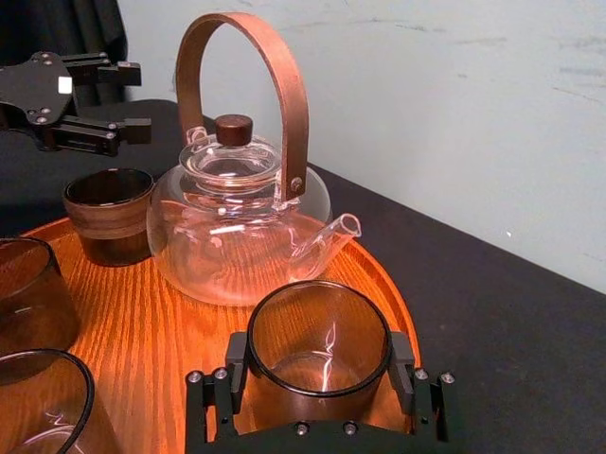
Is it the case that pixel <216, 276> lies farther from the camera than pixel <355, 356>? yes
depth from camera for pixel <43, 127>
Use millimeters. 255 mm
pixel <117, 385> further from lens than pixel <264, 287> no
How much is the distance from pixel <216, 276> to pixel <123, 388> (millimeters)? 85 mm
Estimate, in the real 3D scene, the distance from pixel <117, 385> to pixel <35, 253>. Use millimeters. 107 mm
